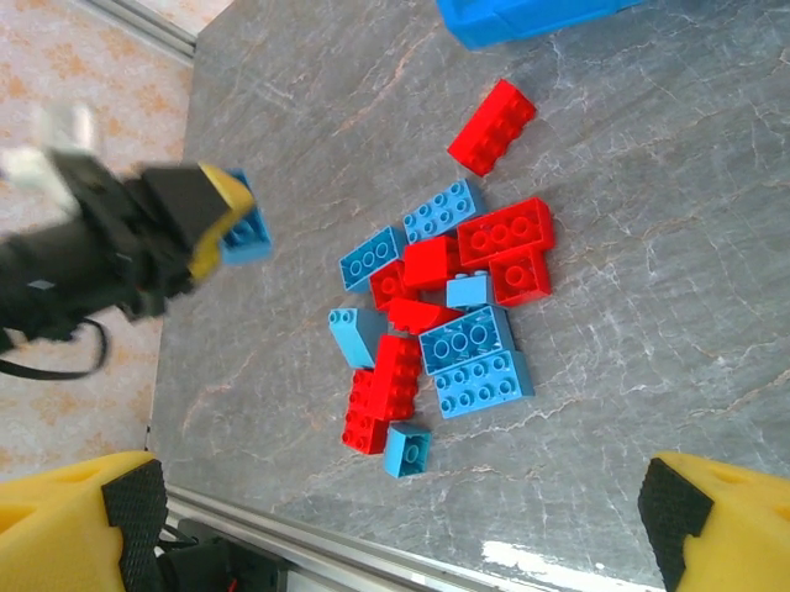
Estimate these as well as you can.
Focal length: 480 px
Input: Hey, can you tell me whether the gripper is to the left of the red lego near <500, 117>? (Y/N)
Output: Y
Input: If the gripper travels 20 centimeters the way it's pointing, do its fingertips pass the point level with the red lego near <500, 117>? (Y/N)
Output: N
Input: Which vertical direction in the image takes the gripper toward the red lego near <500, 117>, down or up?
Output: Up
Input: Against the red lego near <500, 117>, is the small blue lego near <407, 440> down or up in the picture?
Output: Down
